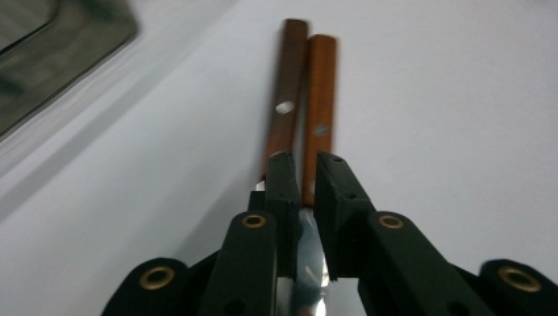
What's the distance from my viewpoint to the darker handle at column 287, row 84? Give it in metres. Reply in plain English. The darker handle at column 287, row 84 lies at roughly 0.143 m from the camera.
How far apart, point to point, are the surface at column 294, row 220 and the orange handle at column 320, row 84? Give it in metres. Reply in plain English. The distance of the surface at column 294, row 220 from the orange handle at column 320, row 84 is about 0.087 m.
Please compare the surface at column 319, row 28 and the orange handle at column 320, row 84 and say which is nearer to the camera. Reply in plain English. Of the surface at column 319, row 28 and the orange handle at column 320, row 84, the shallower in depth is the orange handle at column 320, row 84.
At what distance from the camera does the surface at column 286, row 120 appear? Give it in metres. Reply in plain English. Measured from the camera, the surface at column 286, row 120 is 0.135 m away.
What distance separates the surface at column 50, row 256 from the camera? Give it in metres. Reply in plain English. Relative to the camera, the surface at column 50, row 256 sits at a depth of 0.114 m.
what depth is the surface at column 294, row 220 at
Give it in metres. Reply in plain English. The surface at column 294, row 220 lies at roughly 0.077 m from the camera.
Which is nearer to us in this shot, the surface at column 328, row 57 or the surface at column 50, row 237? Reply in plain English. Checking the surface at column 328, row 57 against the surface at column 50, row 237, the one with less depth is the surface at column 50, row 237.
